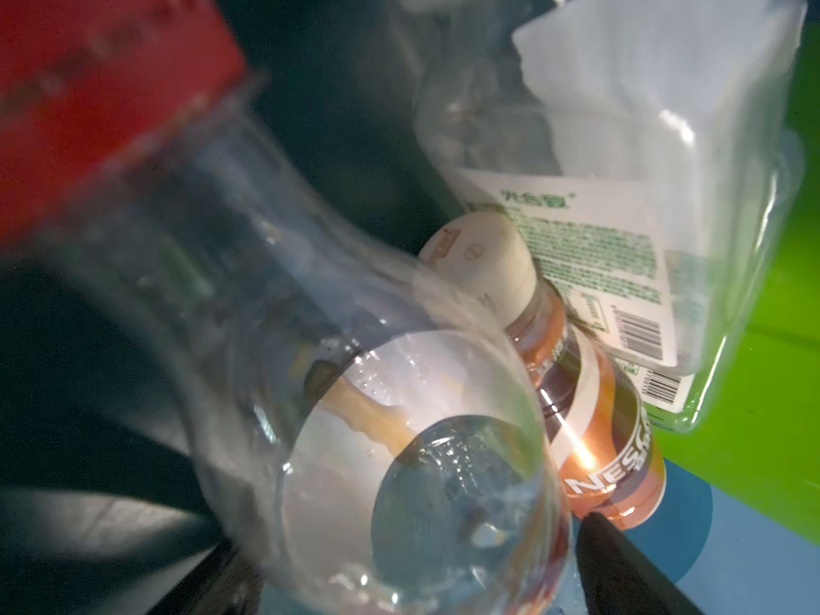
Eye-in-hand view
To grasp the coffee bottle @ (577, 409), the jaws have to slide right.
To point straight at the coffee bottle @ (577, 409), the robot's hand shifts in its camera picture up.
